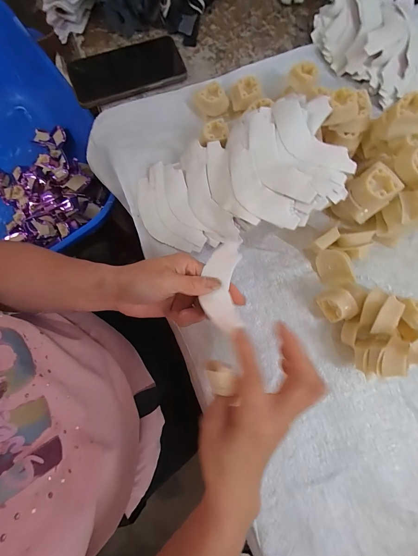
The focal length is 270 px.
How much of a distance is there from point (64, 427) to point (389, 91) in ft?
1.917

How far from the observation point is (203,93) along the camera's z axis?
1.185 feet

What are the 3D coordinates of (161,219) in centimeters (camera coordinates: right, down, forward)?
(-6.1, -7.5, 34.8)

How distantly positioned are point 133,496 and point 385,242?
480 mm

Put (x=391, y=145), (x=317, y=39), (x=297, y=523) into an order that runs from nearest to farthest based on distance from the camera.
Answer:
(x=297, y=523), (x=391, y=145), (x=317, y=39)

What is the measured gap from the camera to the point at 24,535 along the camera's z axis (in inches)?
7.14

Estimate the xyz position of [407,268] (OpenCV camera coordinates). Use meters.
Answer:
(0.255, -0.013, 0.347)

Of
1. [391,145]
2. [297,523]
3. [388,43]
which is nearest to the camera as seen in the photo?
[297,523]

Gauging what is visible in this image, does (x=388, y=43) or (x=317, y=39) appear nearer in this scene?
(x=388, y=43)

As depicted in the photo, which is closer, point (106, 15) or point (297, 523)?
point (297, 523)

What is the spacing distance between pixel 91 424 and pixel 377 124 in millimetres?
468

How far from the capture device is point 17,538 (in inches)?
7.00

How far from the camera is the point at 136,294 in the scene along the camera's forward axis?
0.261 meters

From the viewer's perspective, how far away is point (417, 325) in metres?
0.276

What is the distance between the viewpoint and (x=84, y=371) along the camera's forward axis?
0.303 metres

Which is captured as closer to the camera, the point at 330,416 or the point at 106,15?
the point at 330,416

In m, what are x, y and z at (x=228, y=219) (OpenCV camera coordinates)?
(0.022, -0.067, 0.308)

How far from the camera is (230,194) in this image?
12.02 inches

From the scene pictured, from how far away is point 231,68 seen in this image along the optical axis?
0.412m

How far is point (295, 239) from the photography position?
36.4 cm

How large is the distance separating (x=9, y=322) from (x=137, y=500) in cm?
30.3

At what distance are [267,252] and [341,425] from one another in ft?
0.733

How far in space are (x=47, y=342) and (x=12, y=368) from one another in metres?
0.059
